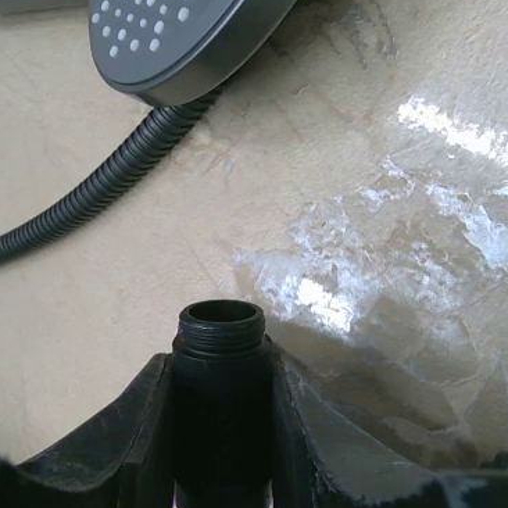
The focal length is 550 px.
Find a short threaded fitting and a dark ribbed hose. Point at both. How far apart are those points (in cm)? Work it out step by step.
Short threaded fitting: at (217, 328), depth ≈ 11.9 cm
Dark ribbed hose: at (165, 127), depth ≈ 19.1 cm
Difference across the image ≈ 7.0 cm
Depth difference = 19.1 - 11.9 = 7.2 cm
Distance = √(difference across the image² + depth difference²) = √(7.0² + 7.2²) = 10.0 cm
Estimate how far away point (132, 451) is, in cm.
8.2
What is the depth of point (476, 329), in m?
0.13
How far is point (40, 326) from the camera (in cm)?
26.8
